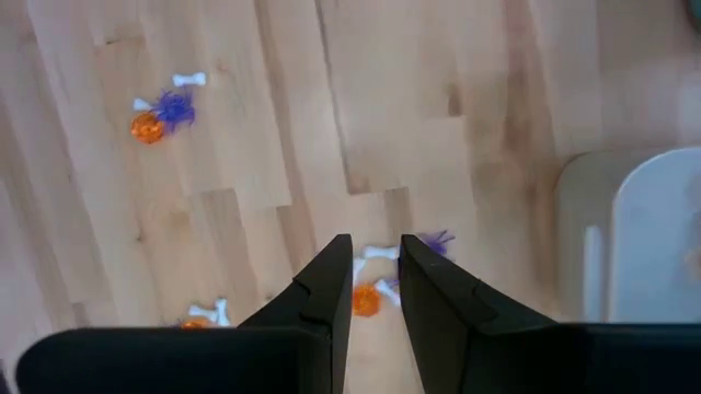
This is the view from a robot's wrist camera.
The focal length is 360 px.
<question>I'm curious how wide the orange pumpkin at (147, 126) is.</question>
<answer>2.4 cm</answer>
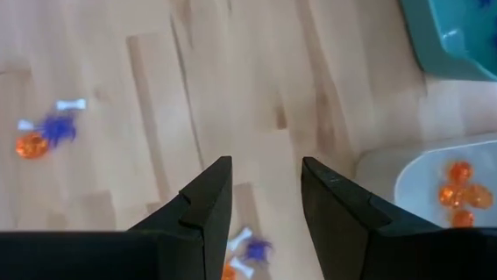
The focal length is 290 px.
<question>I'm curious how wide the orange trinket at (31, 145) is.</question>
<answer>2.8 cm</answer>
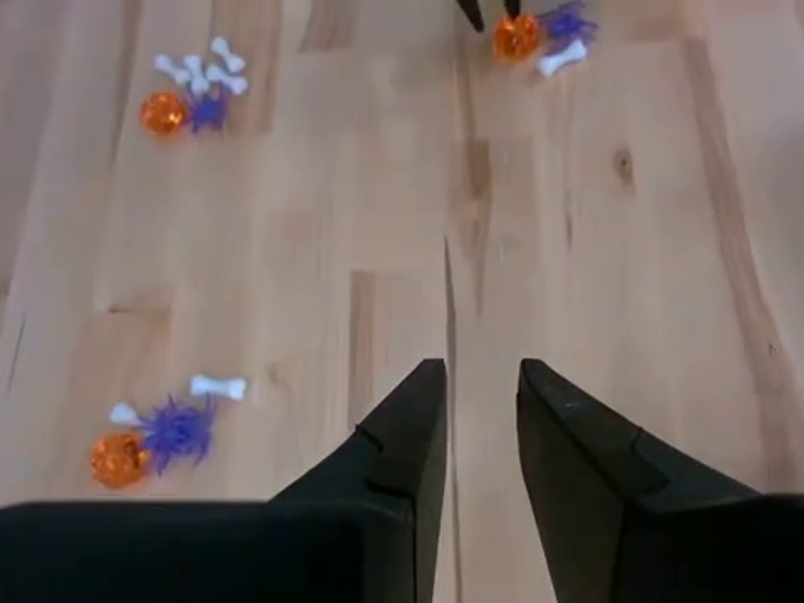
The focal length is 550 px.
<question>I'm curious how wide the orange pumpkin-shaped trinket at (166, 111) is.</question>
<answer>2.4 cm</answer>
